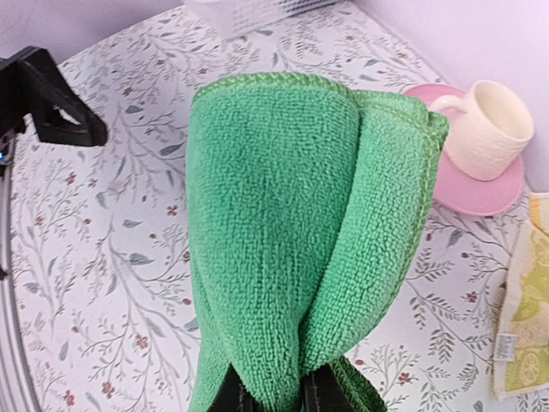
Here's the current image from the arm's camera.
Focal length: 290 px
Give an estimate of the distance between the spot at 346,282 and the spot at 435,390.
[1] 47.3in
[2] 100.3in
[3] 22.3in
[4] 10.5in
[4]
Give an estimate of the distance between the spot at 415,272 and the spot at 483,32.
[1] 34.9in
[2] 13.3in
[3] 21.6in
[2]
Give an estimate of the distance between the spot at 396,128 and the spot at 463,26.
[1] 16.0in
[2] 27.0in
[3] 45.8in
[1]
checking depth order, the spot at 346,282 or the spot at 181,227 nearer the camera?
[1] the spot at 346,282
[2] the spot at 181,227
[1]
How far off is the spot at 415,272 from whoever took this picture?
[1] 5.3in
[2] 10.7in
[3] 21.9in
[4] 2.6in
[2]
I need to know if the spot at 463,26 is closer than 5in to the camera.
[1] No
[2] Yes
[1]
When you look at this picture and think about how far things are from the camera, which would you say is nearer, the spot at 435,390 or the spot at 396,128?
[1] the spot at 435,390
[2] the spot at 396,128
[2]
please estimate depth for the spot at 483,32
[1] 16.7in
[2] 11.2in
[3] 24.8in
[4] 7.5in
[2]
